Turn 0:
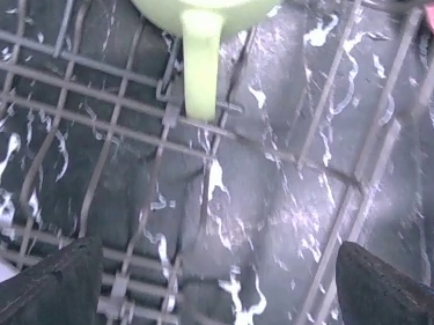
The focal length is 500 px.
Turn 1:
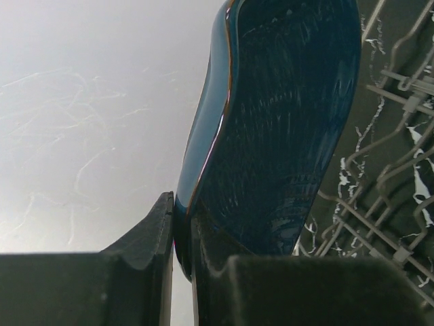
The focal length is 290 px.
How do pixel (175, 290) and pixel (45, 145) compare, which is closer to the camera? pixel (45, 145)
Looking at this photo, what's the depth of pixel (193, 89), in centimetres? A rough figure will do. roughly 33 centimetres
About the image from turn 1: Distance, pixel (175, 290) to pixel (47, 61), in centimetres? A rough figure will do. roughly 29 centimetres
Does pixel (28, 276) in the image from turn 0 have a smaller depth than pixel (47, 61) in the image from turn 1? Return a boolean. true
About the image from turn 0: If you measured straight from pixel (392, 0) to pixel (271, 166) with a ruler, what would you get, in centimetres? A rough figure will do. roughly 11 centimetres
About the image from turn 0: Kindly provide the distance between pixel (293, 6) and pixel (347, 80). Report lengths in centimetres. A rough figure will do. roughly 5 centimetres
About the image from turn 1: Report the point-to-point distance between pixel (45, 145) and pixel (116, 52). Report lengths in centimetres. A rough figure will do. roughly 11 centimetres
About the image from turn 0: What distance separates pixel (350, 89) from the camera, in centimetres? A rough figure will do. roughly 29 centimetres
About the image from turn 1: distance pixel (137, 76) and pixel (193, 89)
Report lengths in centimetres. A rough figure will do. roughly 7 centimetres
